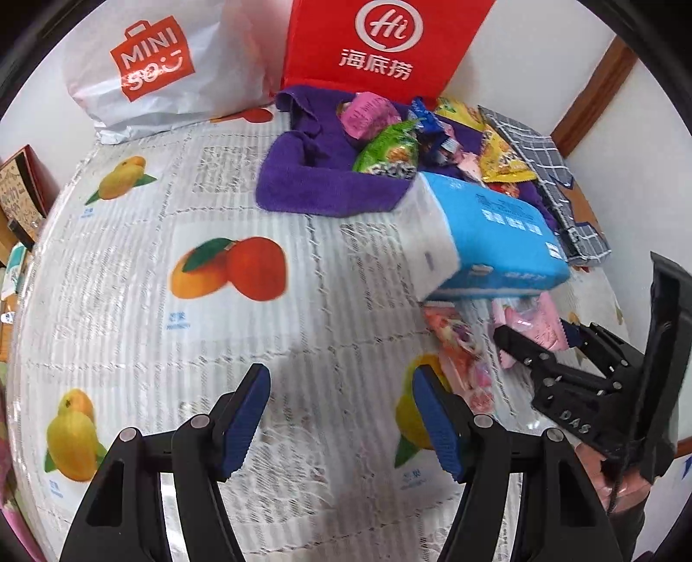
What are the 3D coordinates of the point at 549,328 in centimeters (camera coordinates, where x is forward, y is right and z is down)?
(16.4, 16.8, 2.3)

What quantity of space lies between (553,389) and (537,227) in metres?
0.153

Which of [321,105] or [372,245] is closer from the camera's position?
[372,245]

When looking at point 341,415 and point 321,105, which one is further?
point 321,105

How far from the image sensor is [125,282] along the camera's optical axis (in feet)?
0.476

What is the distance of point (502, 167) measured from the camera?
0.793 ft

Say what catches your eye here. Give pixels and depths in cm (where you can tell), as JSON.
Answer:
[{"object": "tissue pack", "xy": [489, 234], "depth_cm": 15.8}, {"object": "red bag", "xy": [381, 43]}, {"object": "cloth", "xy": [331, 193], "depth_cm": 18.9}]

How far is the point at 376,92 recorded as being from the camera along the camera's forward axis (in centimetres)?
28.3

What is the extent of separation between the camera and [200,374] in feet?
0.446

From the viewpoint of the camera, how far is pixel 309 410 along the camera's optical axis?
0.142 metres

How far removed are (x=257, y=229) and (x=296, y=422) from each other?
5.41 inches

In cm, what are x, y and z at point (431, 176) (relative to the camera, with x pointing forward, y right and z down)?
(17.4, 6.7, -9.2)

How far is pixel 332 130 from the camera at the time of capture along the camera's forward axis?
0.270 meters

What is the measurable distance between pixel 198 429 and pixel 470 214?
191mm

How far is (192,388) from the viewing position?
13.1cm

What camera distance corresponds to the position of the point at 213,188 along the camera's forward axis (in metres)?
0.198

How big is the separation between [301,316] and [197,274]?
0.078 m

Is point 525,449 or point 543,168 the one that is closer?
point 525,449
